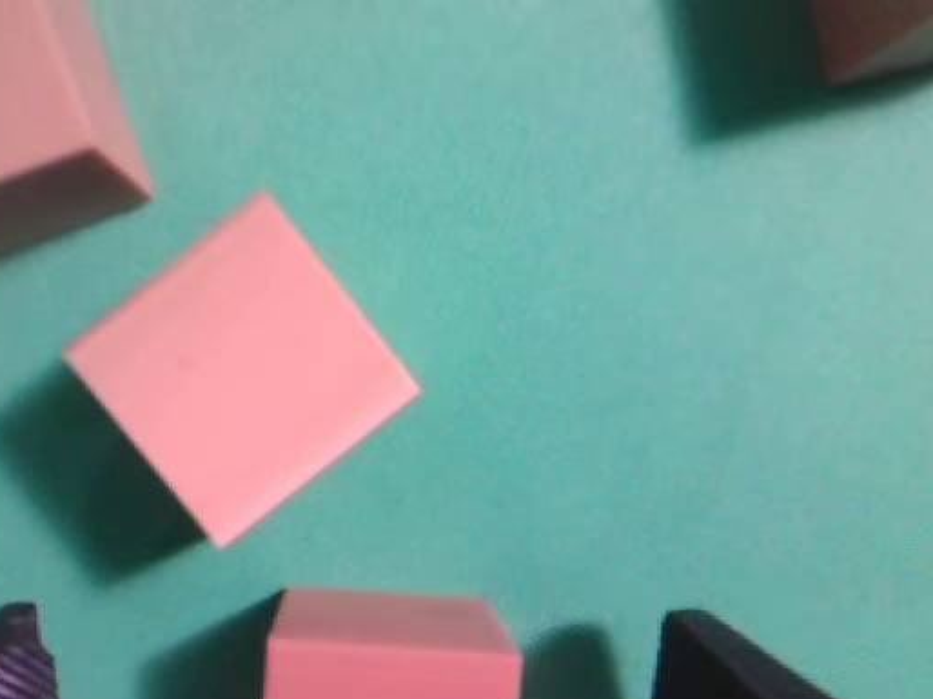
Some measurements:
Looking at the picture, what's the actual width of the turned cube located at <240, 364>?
3.0 cm

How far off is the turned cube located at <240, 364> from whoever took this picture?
10.3 cm

